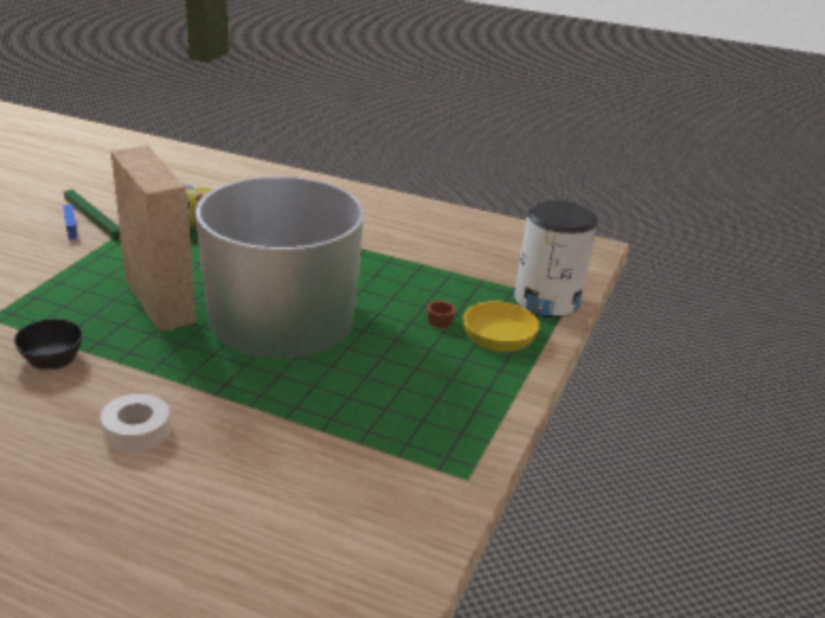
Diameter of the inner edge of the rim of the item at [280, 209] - 16.1 cm
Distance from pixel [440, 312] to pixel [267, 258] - 23.5 cm
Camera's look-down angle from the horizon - 31°
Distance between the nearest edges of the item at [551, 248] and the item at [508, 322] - 1.8 cm
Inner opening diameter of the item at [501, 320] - 7.6 cm
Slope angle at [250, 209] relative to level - 88°
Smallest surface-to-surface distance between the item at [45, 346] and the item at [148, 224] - 7.9 cm
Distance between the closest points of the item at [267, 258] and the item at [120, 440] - 12.3 cm
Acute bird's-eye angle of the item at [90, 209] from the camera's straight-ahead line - 44°
